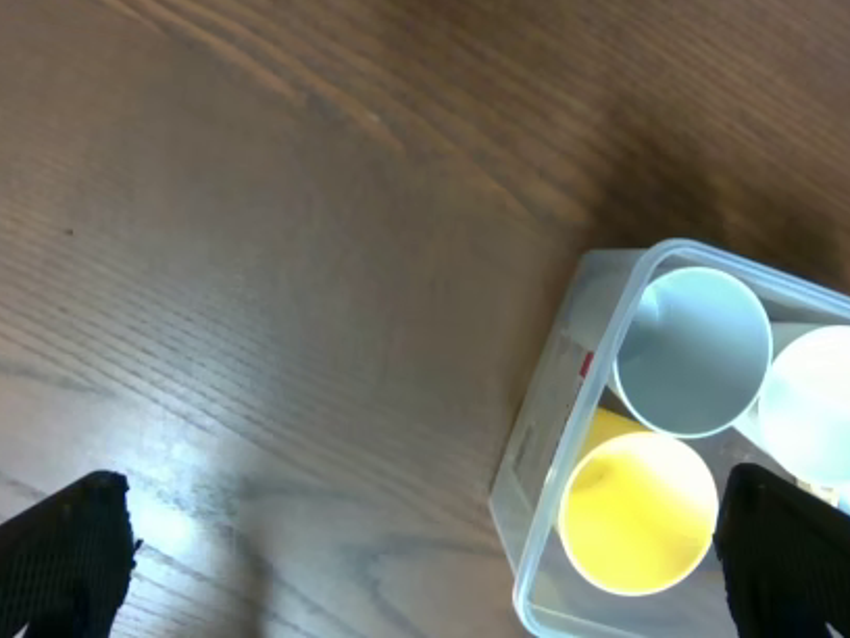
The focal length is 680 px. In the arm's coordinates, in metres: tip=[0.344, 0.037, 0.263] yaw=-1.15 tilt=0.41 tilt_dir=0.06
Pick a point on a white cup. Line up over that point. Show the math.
White cup: pixel (830, 418)
Spot straight below the gripper: (332, 288)
Error right in the picture ≈ 0.232 m
Error up in the picture ≈ -0.052 m
Picture right, in the arm's axes = (cos(yaw), sin(yaw)) = (cos(-1.15), sin(-1.15)) = (0.408, -0.913)
Picture up, in the arm's axes = (-sin(yaw), cos(yaw)) = (0.913, 0.408)
Move = error right · picture right + error up · picture up = 0.232 · (0.408, -0.913) + (-0.052) · (0.913, 0.408) = (0.047, -0.233) m
New position = tip + move = (0.344, 0.037) + (0.047, -0.233) = (0.391, -0.196) m
Distance to move = √(0.047² + (-0.233)²) = 0.238 m
Lined up already (within 0.02 m)? 0.238 ≥ 0.02, so no
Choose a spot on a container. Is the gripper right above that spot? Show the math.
Container: pixel (565, 607)
Spot straight below the gripper: (332, 288)
Error right in the picture ≈ 0.106 m
Error up in the picture ≈ -0.142 m
Picture right, in the arm's axes = (cos(yaw), sin(yaw)) = (cos(-1.15), sin(-1.15)) = (0.408, -0.913)
Picture up, in the arm's axes = (-sin(yaw), cos(yaw)) = (0.913, 0.408)
Move = error right · picture right + error up · picture up = 0.106 · (0.408, -0.913) + (-0.142) · (0.913, 0.408) = (-0.086, -0.155) m
New position = tip + move = (0.344, 0.037) + (-0.086, -0.155) = (0.258, -0.118) m
Distance to move = √((-0.086)² + (-0.155)²) = 0.177 m
Lined up (within 0.02 m)? 0.177 ≥ 0.02, so no
